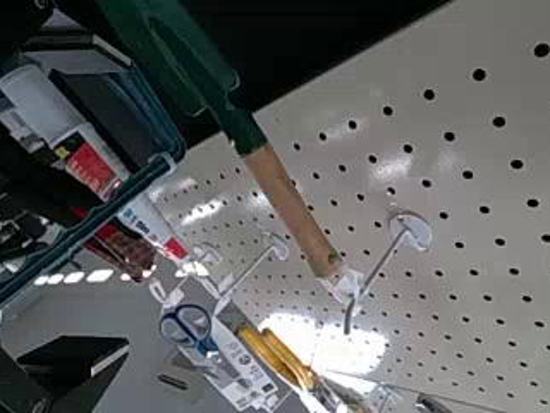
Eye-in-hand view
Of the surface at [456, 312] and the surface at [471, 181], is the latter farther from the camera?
No.

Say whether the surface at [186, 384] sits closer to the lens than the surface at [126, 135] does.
No.

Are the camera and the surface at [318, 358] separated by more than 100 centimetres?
No.

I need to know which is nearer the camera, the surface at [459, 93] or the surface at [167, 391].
surface at [459, 93]

